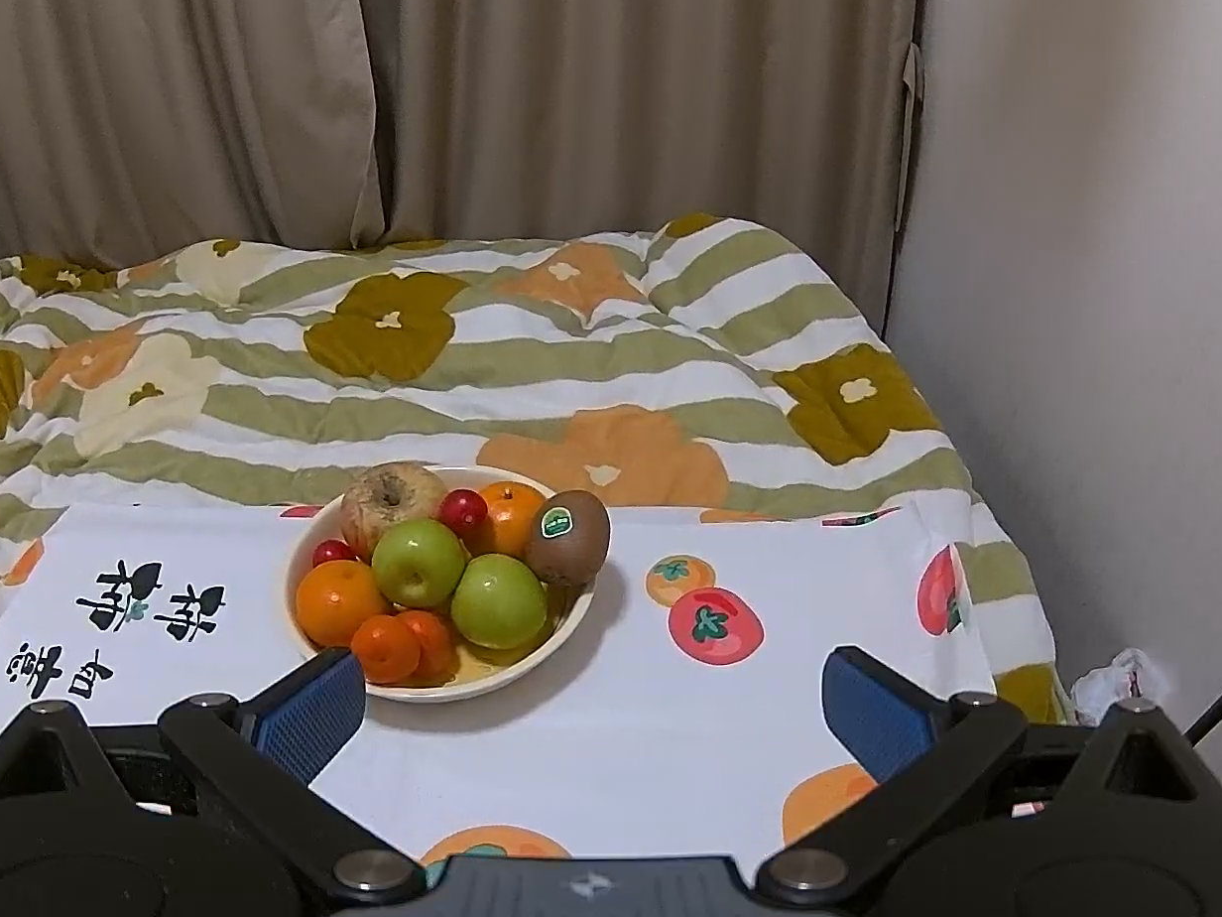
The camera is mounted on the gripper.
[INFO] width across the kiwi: 0.044 meters.
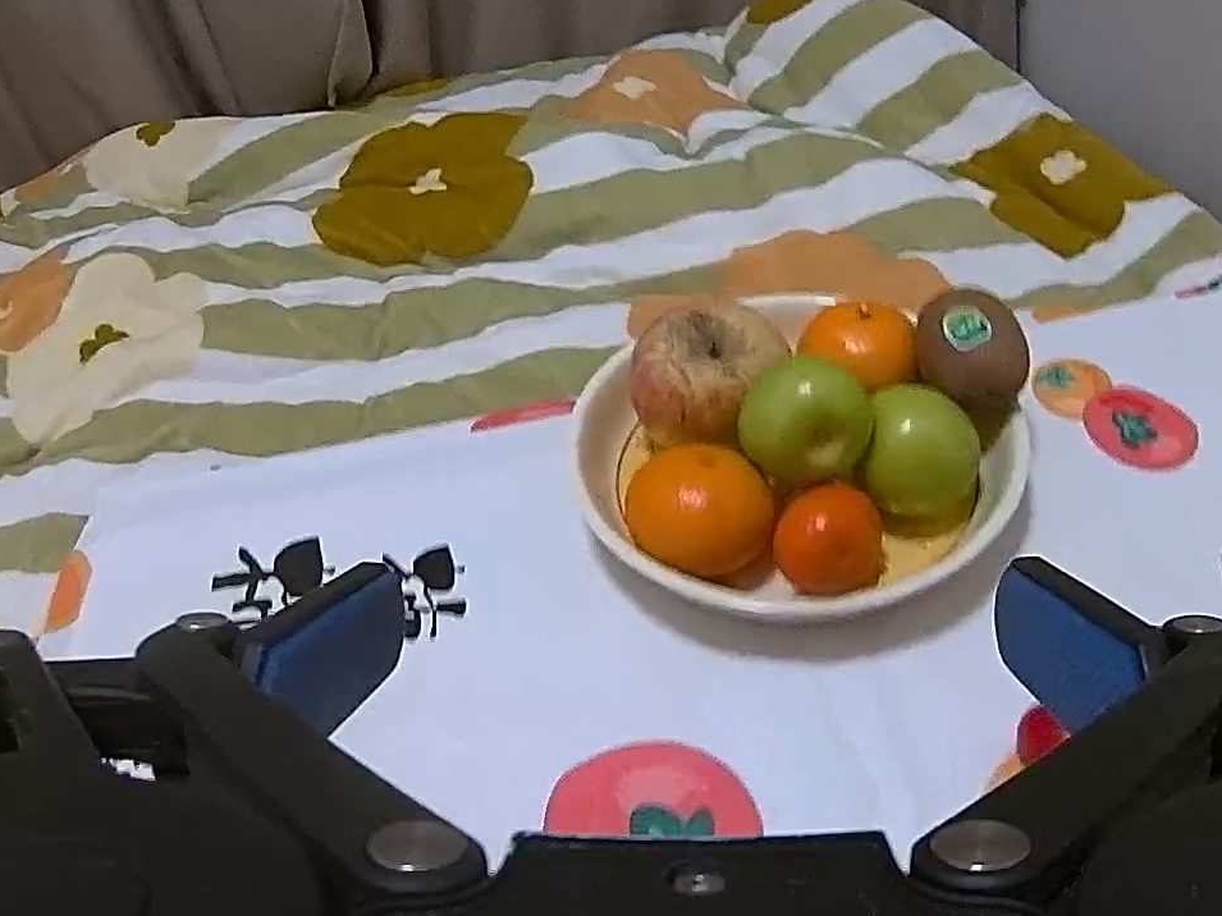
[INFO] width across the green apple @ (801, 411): 0.051 meters.
